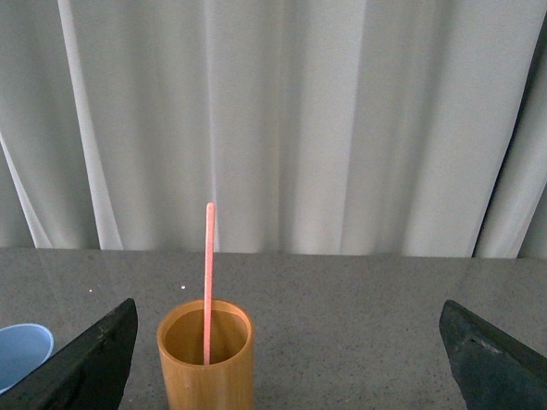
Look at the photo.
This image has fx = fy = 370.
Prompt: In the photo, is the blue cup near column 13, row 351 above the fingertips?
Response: no

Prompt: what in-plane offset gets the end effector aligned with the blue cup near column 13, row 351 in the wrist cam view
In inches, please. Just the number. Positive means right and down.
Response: [-9.4, +8.4]

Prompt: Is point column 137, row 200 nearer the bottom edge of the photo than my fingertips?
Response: no

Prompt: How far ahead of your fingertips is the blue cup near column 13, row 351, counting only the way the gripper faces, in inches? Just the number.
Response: 6.7

